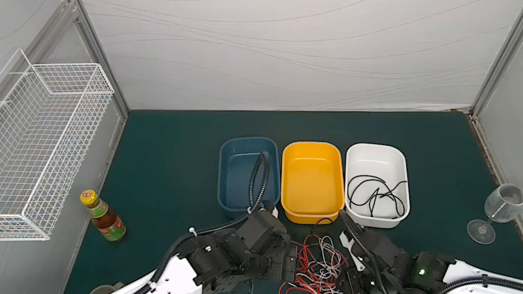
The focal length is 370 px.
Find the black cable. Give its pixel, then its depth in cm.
(390, 194), 103.3 cm
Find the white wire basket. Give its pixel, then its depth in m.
(3, 173), 0.685 m
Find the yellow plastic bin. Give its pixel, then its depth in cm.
(312, 182), 103.4 cm
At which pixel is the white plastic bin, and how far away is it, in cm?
(377, 195), 100.9 cm
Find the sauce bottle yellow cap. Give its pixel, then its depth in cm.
(112, 227), 88.5 cm
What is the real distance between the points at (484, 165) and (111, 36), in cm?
114.5
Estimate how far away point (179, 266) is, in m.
0.522
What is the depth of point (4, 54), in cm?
73.9
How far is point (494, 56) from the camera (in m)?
1.114
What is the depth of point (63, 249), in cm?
92.7
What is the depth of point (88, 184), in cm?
105.6
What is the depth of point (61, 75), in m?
0.785
